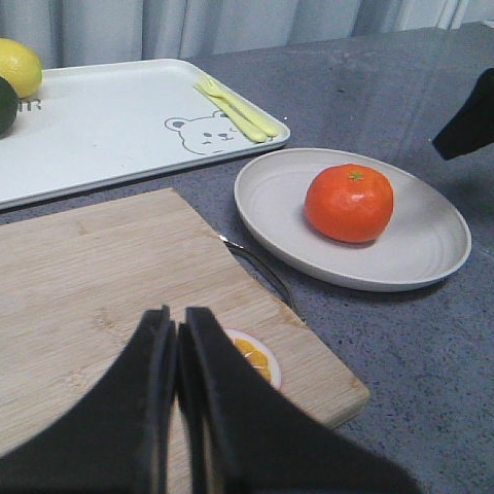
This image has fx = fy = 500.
<question>Would the orange at 348,203 survive a crop that discards the right half of the image? Return JSON.</question>
<answer>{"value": "no"}</answer>
<question>Would a person facing the camera need to reach to their left to get the orange at 348,203? Return JSON.</question>
<answer>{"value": "yes"}</answer>
